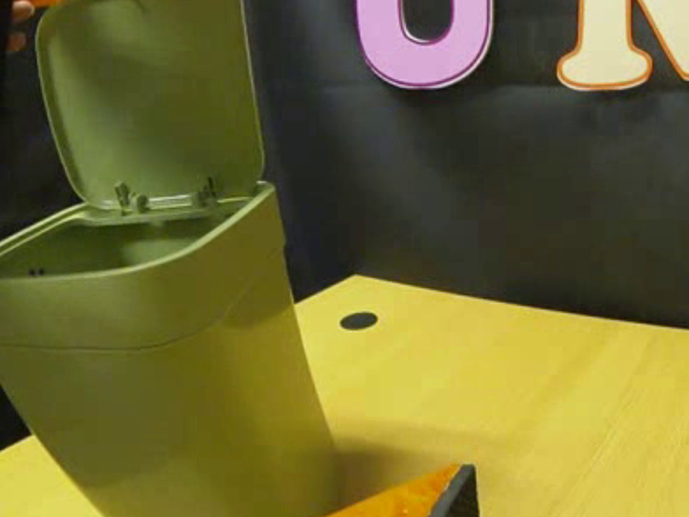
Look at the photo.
- Find which of point (174,67) and point (443,347) lies farther from the camera.
(A) point (174,67)
(B) point (443,347)
- B
- Camera distance of point (536,203)?
(A) 27.9 inches
(B) 48.9 inches
(C) 16.0 inches
- A
- From the camera's point of view, is point (322,459) or point (266,146) farther away?
(A) point (322,459)
(B) point (266,146)
- B
- Point (605,229) or point (127,368): which one is nearer the camera?
(A) point (605,229)
(B) point (127,368)
- B
